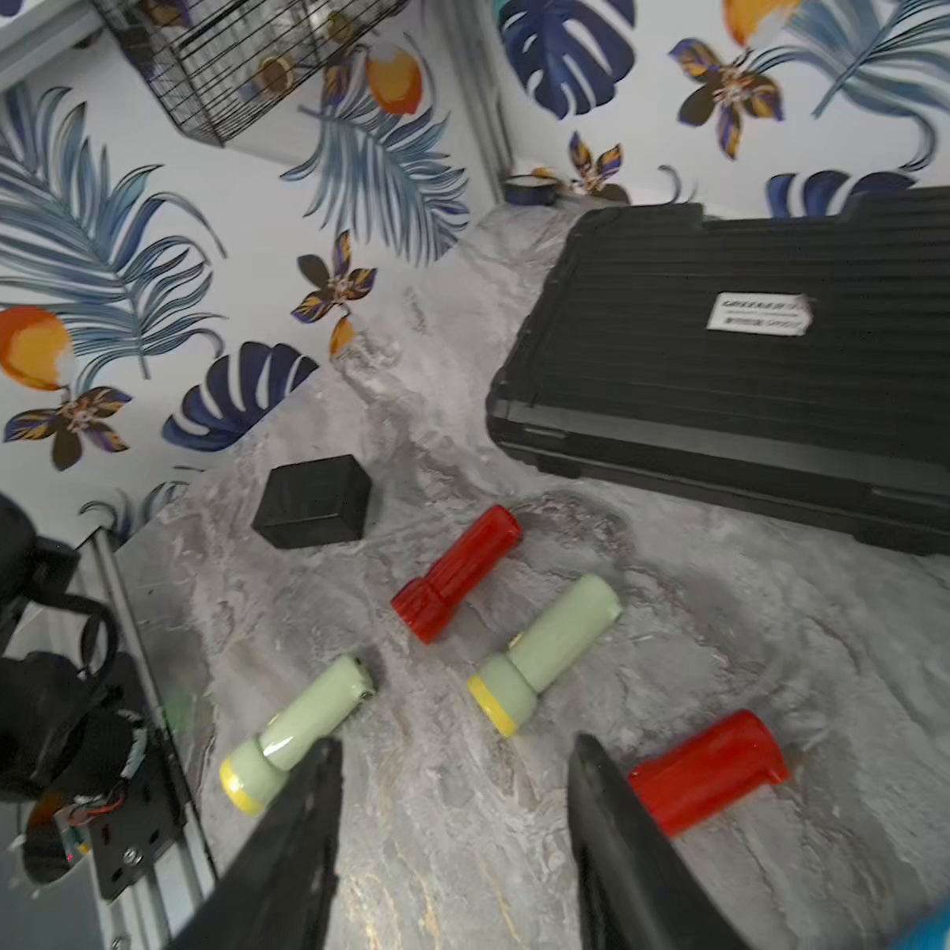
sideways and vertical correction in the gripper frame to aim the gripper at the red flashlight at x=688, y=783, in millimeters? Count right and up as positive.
[130, -198]
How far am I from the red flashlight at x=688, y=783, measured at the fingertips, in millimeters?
272
